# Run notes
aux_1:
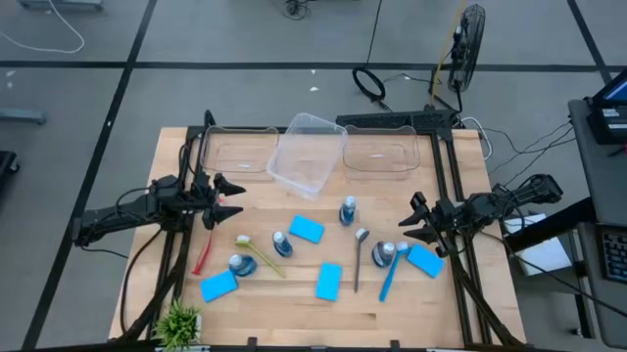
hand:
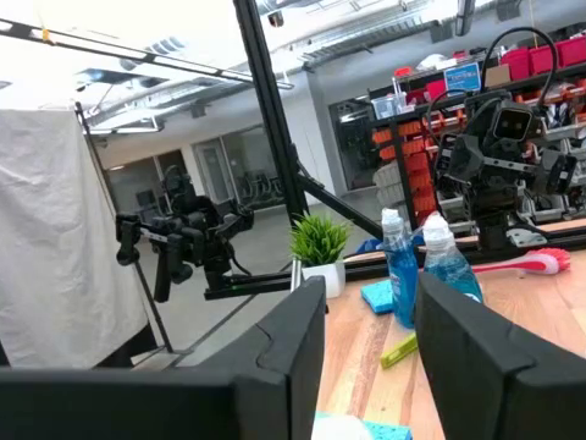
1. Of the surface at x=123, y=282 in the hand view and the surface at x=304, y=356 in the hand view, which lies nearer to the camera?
the surface at x=304, y=356 in the hand view
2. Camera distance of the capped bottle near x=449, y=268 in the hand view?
0.40 meters
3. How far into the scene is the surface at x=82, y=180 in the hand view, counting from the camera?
2.52 meters
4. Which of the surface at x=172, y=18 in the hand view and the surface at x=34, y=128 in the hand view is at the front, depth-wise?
the surface at x=34, y=128 in the hand view
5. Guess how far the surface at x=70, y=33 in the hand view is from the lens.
3.17 meters
